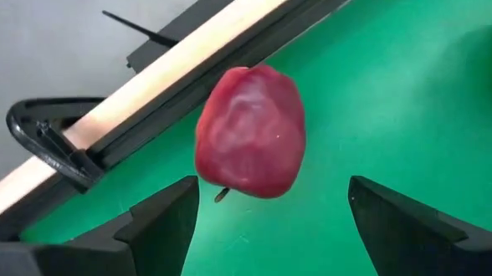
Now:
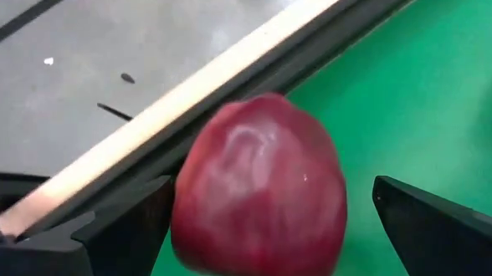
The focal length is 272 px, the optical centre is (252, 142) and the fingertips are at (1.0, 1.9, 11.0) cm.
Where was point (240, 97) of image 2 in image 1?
[237, 58]
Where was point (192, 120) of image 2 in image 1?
[202, 74]
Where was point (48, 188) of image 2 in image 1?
[99, 117]
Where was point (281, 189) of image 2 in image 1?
[262, 143]
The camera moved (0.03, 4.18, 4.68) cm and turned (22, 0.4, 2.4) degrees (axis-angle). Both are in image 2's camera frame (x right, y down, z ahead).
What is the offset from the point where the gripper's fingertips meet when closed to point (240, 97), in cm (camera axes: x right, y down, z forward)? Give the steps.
In image 1: (237, 58)
Lens distortion: small
With the camera's turn undone = (237, 58) rotated by (-22, -0.4, -2.4) degrees = (235, 166)
Shift in y = 166 − 97 = 69 px
Pixels from centre = 166 − 142 = 24 px
Depth = (focal length × move down − pixels from centre × move ahead) / shift = (272 × 4.18 − 24 × 4.68) / 69 = (1136.96 − 112.32) / 69 = 1024.64 / 69 = 14.8 cm
Right of the camera = (x − centre x) × depth / focal length = (240 − 252) × 14.8 / 272 = -0.7 cm
Down from the camera = (y − centre y) × depth / focal length = (97 − 142) × 14.8 / 272 = -2.4 cm
From the fingertips = (right, down, depth) − fingertips = (-0.7, -2.4, 14.8) − (1.0, 1.9, 11.0) = (-1.7, -4.3, 3.8) cm
Would closing now pinch that exact spot? no
